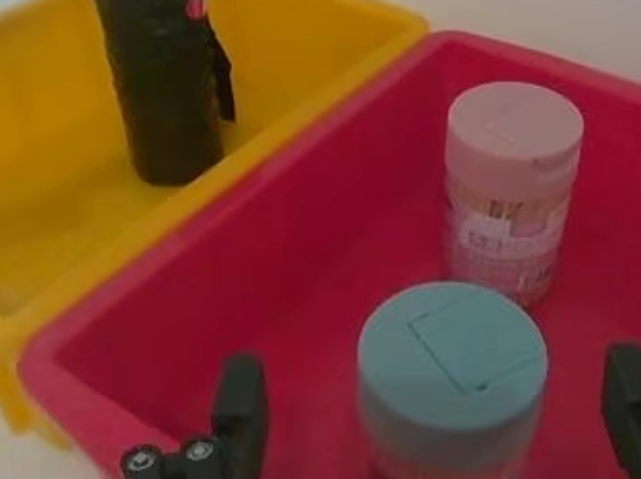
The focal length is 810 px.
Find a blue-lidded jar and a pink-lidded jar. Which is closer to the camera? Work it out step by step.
Blue-lidded jar: at (449, 404), depth ~ 19.8 cm
Pink-lidded jar: at (515, 191), depth ~ 28.6 cm
Depths: 19.8 < 28.6
Answer: blue-lidded jar
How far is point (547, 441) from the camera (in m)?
0.29
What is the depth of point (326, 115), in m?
0.32
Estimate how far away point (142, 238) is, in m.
0.26
